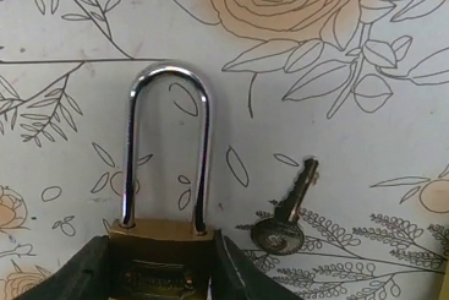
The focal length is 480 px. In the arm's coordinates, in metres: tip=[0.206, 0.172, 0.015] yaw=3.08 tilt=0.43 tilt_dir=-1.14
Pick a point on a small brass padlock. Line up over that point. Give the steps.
Small brass padlock: pixel (160, 257)
Spot straight below the gripper: (161, 248)
Error right in the image ≈ 0.001 m
Error up in the image ≈ 0.001 m
Image right, in the arm's axes = (cos(yaw), sin(yaw)) = (cos(3.08), sin(3.08)) = (-0.998, 0.062)
Image up, in the arm's axes = (-sin(yaw), cos(yaw)) = (-0.062, -0.998)
Move = error right × image right + error up × image up = 0.001 × (-0.998, 0.062) + 0.001 × (-0.062, -0.998) = (-0.001, -0.001) m
Goal = tip + move = (0.206, 0.172) + (-0.001, -0.001) = (0.205, 0.171) m
Length of the move = √((-0.001)² + (-0.001)²) = 0.001 m
Lined up before moving (within 0.02 m)? 0.001 < 0.02, so yes
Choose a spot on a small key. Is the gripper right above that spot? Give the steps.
Small key: pixel (278, 233)
Spot straight below the gripper: (161, 248)
Error right in the image ≈ 0.035 m
Error up in the image ≈ 0.007 m
Image right, in the arm's axes = (cos(yaw), sin(yaw)) = (cos(3.08), sin(3.08)) = (-0.998, 0.062)
Image up, in the arm's axes = (-sin(yaw), cos(yaw)) = (-0.062, -0.998)
Move = error right × image right + error up × image up = 0.035 × (-0.998, 0.062) + 0.007 × (-0.062, -0.998) = (-0.035, -0.005) m
Goal = tip + move = (0.206, 0.172) + (-0.035, -0.005) = (0.171, 0.167) m
Length of the move = √((-0.035)² + (-0.005)²) = 0.035 m
Lined up (within 0.02 m)? 0.035 ≥ 0.02, so no
